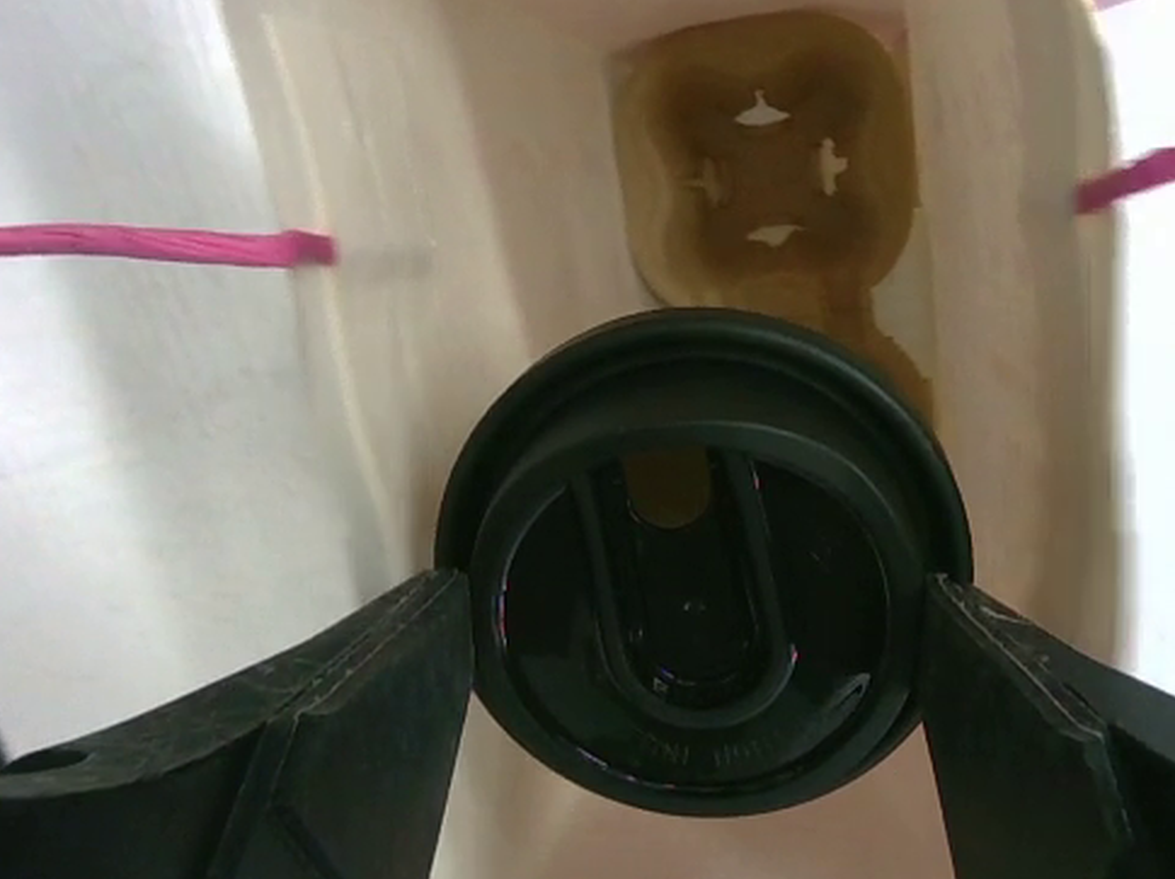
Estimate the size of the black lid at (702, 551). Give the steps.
Real span ≈ 7.9 cm
Endpoints: (612, 797), (786, 325)
Span in the image = sqrt((786 - 612)^2 + (797 - 325)^2) = 503 px
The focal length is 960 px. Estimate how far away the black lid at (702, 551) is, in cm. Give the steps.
Distance from the camera = focal length * real span / span in the image = 960 * 7.9 / 503 = 15.1 cm
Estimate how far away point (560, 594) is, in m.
0.145
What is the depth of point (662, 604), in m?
0.148
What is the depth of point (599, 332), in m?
0.146
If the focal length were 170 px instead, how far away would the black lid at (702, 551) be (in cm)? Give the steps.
Distance from the camera = focal length * real span / span in the image = 170 * 7.9 / 503 = 2.7 cm
